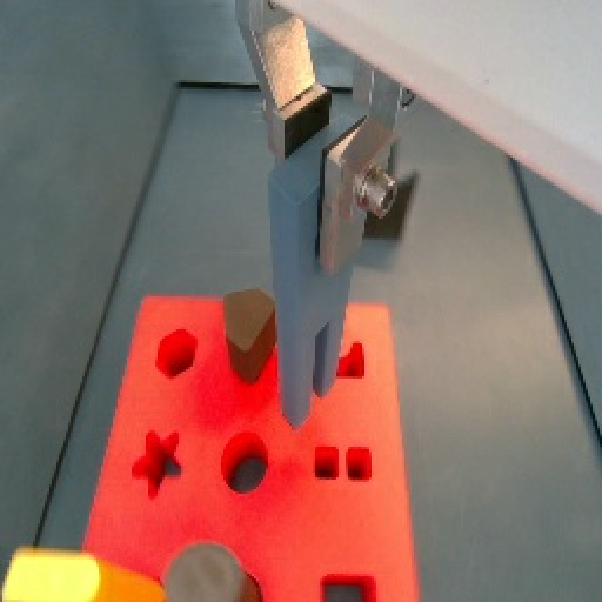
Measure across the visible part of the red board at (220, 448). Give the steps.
True span ≈ 22.9 cm
Edge pixels: (108, 444), (402, 457)
Span in pixels = √((402 − 108)² + (457 − 444)²) = 294 px
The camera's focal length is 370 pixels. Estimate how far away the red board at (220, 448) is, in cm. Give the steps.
Depth = focal length × true span / span in pixels = 370 × 22.9 / 294 = 28.8 cm
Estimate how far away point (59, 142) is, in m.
0.397
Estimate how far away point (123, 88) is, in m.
0.485
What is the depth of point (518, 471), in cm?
32.8
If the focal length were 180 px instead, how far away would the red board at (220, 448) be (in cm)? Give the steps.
Depth = focal length × true span / span in pixels = 180 × 22.9 / 294 = 14.0 cm
